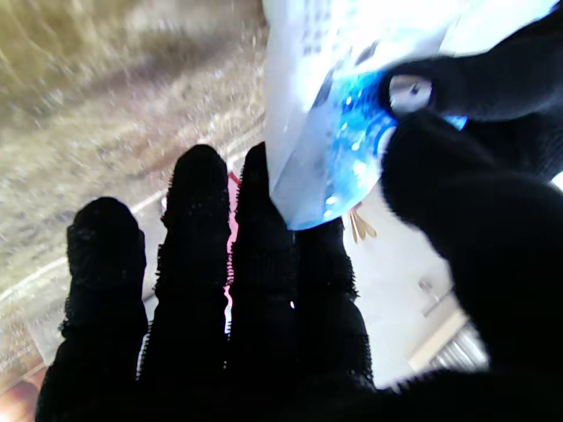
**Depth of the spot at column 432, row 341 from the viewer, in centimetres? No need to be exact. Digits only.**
75

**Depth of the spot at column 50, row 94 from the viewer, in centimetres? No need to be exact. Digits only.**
9

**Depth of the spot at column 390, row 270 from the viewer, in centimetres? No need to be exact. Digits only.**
79

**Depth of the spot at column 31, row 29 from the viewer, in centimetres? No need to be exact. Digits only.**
7

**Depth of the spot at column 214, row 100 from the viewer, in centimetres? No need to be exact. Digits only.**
14

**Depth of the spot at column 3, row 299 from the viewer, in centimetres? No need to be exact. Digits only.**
18

